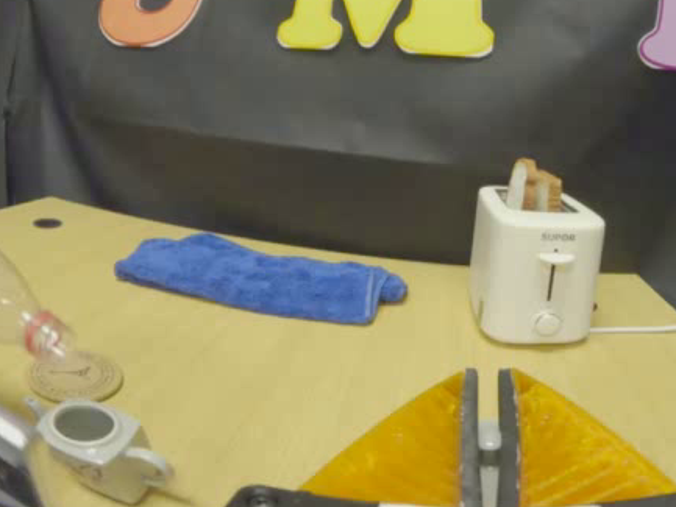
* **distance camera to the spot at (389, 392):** 45.9 cm.
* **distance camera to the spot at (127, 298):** 60.9 cm.
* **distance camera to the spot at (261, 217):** 86.0 cm.
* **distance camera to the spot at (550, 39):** 58.2 cm.
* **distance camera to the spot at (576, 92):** 59.3 cm.
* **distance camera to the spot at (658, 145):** 57.2 cm.
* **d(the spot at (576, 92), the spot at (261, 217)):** 55.8 cm.
